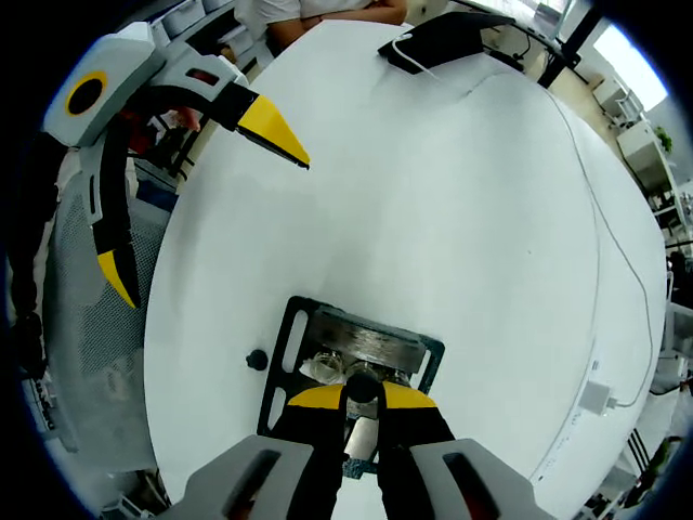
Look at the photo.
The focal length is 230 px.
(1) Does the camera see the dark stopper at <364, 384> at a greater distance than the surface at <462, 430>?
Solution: nope
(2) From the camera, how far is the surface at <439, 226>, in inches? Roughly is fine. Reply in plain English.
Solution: The surface at <439, 226> is at a depth of 8 inches.
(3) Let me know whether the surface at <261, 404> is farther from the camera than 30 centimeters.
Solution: nope
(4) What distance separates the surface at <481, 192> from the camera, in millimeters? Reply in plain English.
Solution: Seen from the camera, the surface at <481, 192> lies at a depth of 195 millimeters.
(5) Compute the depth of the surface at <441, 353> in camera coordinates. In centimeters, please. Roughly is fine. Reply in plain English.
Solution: Measured from the camera, the surface at <441, 353> is 18 centimeters away.
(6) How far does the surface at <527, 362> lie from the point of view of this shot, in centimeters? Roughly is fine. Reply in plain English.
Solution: The distance between the lens and the surface at <527, 362> is 18 centimeters.
